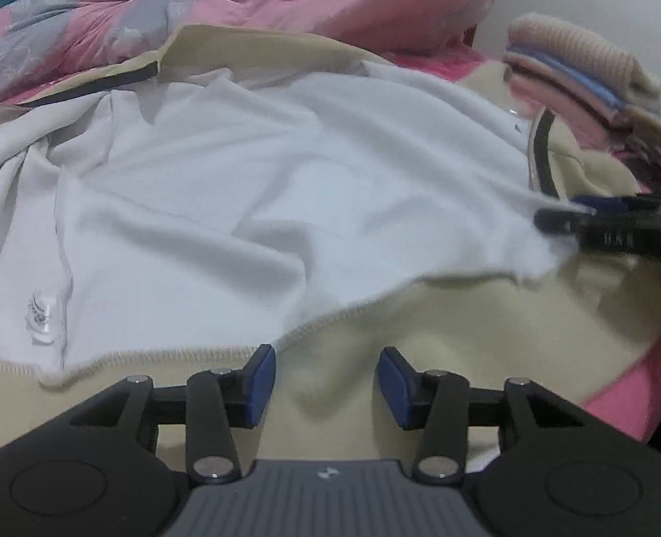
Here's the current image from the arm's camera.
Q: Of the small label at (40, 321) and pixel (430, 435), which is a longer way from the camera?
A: The small label at (40, 321)
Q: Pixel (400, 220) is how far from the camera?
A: 24.1 cm
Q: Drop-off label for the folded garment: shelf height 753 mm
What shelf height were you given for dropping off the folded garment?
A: The shelf height given is 753 mm.
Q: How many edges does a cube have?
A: Twelve edges
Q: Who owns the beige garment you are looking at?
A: I can't tell from the photo who owns the beige garment.
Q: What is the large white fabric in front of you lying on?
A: The white fabric is lying on beige fabric.
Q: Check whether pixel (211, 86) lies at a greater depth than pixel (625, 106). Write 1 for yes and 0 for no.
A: 0
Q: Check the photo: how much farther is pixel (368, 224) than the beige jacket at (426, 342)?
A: 7.2 cm
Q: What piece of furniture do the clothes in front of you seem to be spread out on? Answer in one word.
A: Bed
